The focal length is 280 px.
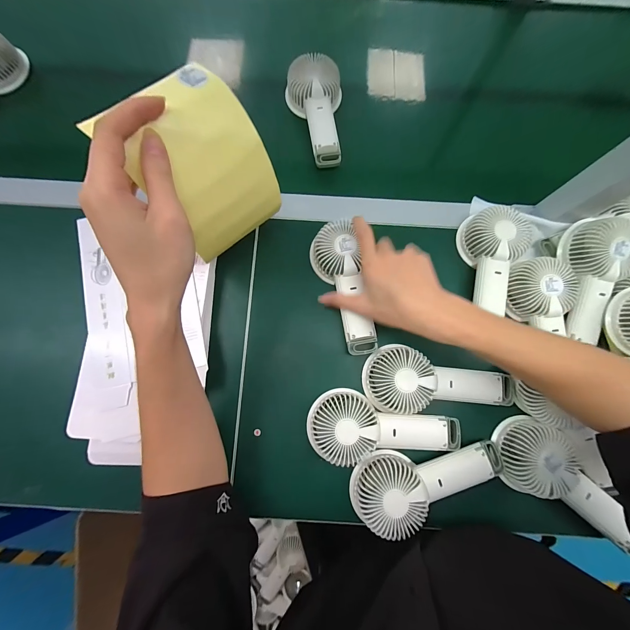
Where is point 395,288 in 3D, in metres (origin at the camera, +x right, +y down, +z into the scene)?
(0.088, -0.029, 0.310)

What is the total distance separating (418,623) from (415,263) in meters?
0.32

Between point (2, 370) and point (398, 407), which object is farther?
point (2, 370)

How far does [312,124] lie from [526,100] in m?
0.54

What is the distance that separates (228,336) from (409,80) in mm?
836

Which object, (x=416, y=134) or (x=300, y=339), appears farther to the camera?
(x=416, y=134)

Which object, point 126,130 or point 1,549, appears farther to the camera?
point 1,549

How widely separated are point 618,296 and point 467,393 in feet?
0.74

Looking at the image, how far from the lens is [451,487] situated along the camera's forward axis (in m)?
0.33

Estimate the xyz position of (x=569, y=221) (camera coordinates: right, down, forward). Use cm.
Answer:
(35.0, -12.8, 38.7)

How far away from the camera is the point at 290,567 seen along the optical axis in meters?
0.72

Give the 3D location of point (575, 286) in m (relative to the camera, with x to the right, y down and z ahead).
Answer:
(0.338, -0.036, 0.366)

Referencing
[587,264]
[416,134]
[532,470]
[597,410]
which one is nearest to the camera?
[597,410]

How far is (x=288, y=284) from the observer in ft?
1.38

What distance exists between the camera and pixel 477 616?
20.4 cm

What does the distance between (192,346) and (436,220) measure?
0.38 metres

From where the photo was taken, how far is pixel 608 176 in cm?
32.5

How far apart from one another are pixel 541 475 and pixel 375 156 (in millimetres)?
909

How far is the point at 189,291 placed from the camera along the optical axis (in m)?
0.36

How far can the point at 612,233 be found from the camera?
351mm

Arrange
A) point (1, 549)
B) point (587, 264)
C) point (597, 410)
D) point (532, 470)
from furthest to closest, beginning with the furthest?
point (1, 549) → point (587, 264) → point (532, 470) → point (597, 410)

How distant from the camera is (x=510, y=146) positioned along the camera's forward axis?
0.69 m

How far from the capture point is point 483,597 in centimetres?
21.5
